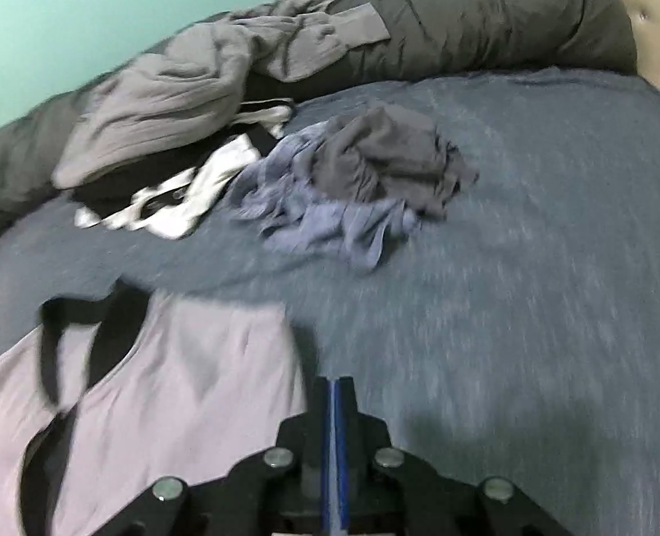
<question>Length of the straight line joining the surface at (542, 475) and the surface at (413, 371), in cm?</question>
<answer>Approximately 11.0 centimetres</answer>
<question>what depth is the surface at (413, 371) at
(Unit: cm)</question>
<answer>Approximately 21.9 centimetres</answer>
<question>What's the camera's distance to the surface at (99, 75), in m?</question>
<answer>Approximately 0.624 metres</answer>
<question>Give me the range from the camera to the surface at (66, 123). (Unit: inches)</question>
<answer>Approximately 20.9 inches</answer>
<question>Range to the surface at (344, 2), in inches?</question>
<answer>Approximately 18.6 inches</answer>
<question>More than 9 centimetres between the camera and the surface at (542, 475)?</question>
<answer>Yep</answer>
